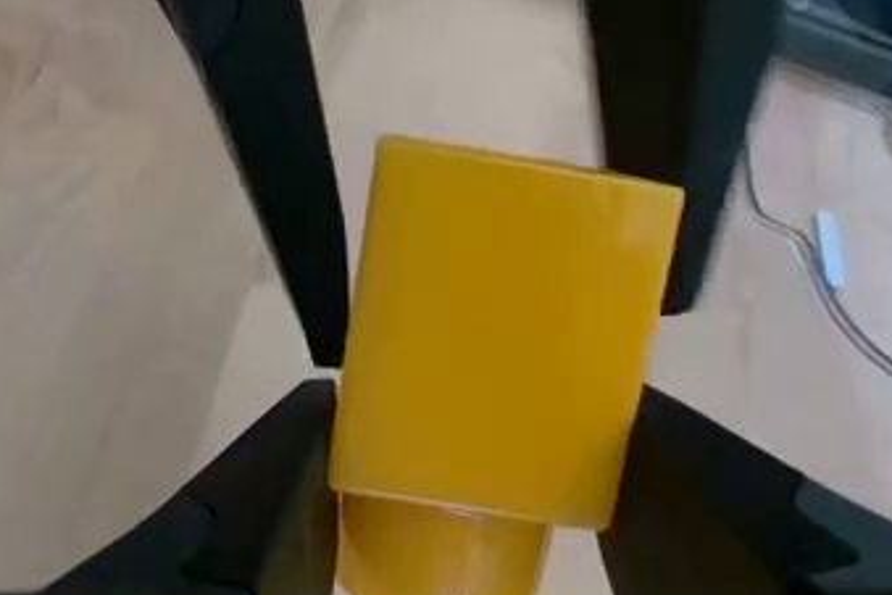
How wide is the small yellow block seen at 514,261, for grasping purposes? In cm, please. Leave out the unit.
3.0
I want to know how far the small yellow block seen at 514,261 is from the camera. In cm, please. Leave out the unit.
8.5
